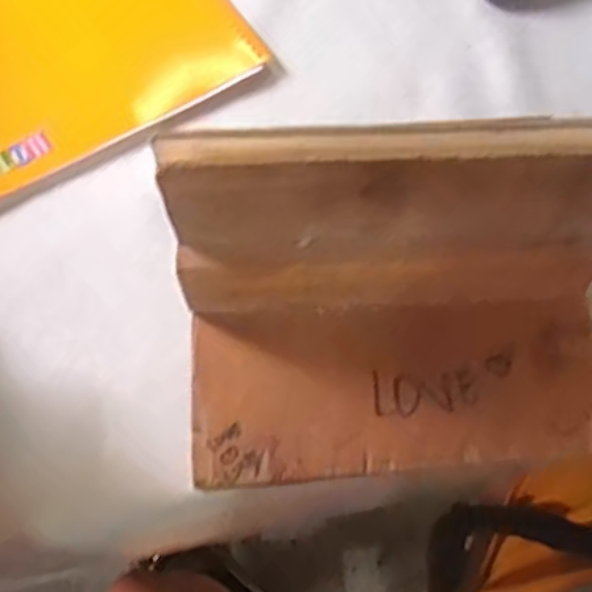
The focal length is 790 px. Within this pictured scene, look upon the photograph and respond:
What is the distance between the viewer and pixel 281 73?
0.509 metres

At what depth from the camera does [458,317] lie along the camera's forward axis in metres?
0.414

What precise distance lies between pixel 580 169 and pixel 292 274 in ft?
0.480

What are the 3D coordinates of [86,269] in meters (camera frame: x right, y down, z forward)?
(-0.115, -0.015, 0.447)

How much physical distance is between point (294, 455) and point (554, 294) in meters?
0.155

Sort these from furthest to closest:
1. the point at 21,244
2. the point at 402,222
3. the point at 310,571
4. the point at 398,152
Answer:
the point at 310,571 > the point at 21,244 > the point at 402,222 > the point at 398,152

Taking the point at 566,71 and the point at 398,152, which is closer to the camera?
the point at 398,152

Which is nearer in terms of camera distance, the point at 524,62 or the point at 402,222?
the point at 402,222

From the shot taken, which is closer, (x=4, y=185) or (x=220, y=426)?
(x=220, y=426)

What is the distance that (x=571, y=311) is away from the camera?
0.406 metres

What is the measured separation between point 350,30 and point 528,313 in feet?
0.758

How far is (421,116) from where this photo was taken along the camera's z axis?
0.486 m

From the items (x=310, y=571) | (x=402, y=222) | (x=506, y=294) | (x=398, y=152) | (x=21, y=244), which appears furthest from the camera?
(x=310, y=571)

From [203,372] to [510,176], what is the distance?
18.1 centimetres

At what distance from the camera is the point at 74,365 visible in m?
0.431

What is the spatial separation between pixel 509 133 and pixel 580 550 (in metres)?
0.331

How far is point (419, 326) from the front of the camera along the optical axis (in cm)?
41.6

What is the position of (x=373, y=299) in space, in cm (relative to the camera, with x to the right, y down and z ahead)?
(4.1, 0.2, 41.5)

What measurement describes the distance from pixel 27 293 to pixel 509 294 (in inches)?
10.24

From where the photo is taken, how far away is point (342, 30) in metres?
0.516

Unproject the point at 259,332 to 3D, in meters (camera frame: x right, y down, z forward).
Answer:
(-0.018, 0.018, 0.413)

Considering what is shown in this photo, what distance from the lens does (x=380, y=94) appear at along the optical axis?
49.6 cm

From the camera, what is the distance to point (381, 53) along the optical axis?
50.8 centimetres
